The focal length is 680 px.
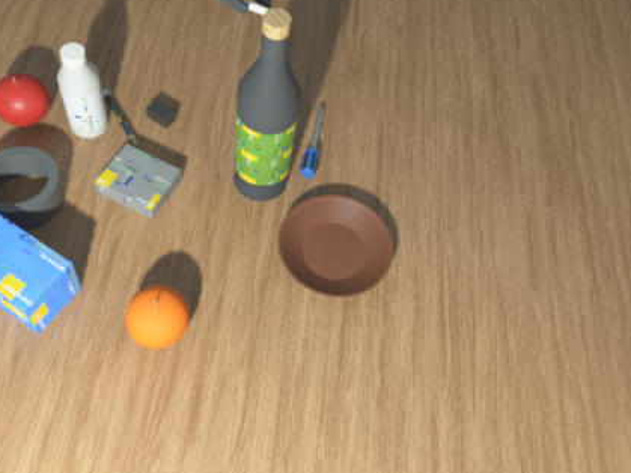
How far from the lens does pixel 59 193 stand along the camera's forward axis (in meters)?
0.88

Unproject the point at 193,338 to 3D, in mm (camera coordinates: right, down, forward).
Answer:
(-148, 122, 837)

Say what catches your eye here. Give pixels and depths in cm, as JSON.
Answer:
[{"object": "screwdriver", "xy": [312, 152], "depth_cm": 97.1}, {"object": "bottle", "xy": [267, 115], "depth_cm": 78.5}]

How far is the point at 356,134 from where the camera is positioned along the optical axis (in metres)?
1.02

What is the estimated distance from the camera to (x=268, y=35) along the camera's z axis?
0.71 metres

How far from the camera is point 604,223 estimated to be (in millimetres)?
1001

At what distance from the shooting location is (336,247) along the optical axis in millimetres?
920

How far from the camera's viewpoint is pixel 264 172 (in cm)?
88.5

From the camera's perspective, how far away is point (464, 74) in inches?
44.01

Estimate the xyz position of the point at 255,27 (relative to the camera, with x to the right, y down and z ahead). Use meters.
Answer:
(-0.100, -0.346, 1.111)

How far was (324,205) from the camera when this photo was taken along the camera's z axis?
93.6cm

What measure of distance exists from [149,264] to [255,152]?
0.20 meters

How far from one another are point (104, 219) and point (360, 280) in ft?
1.14
